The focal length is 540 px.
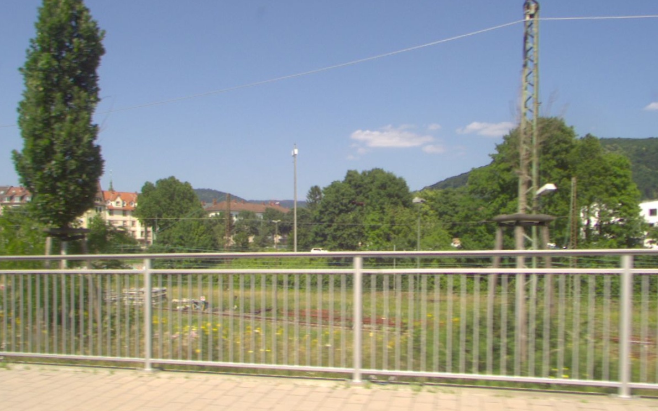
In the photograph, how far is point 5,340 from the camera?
25.5 feet

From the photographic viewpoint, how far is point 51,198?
839cm

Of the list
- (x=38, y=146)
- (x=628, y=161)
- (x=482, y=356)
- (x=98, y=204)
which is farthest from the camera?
(x=628, y=161)

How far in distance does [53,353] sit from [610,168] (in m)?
81.4

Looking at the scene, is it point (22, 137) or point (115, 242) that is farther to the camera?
point (115, 242)

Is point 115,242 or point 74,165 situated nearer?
point 74,165

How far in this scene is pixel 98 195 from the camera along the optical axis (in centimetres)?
899

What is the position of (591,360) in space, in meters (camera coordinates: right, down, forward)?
(2.88, 1.65, 5.95)

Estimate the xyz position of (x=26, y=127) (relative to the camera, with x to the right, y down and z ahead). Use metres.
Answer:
(-4.74, -1.15, 8.46)

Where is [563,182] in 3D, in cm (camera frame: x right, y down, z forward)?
(3332, -295, 7914)

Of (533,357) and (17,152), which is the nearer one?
(533,357)

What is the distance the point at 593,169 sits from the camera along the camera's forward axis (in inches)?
2988

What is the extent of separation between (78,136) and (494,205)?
250 feet

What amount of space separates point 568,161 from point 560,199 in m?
5.84

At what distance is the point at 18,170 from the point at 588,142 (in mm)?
82869

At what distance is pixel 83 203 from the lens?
8623 millimetres

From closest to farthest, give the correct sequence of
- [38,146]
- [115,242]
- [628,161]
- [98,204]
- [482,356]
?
1. [482,356]
2. [38,146]
3. [98,204]
4. [115,242]
5. [628,161]

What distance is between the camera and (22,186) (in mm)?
8381

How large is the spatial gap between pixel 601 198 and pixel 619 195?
13.8ft

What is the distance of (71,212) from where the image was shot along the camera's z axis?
8.60 metres

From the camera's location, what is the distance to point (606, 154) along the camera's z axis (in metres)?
80.1

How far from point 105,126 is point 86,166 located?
2.20 ft

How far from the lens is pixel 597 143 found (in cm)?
7850
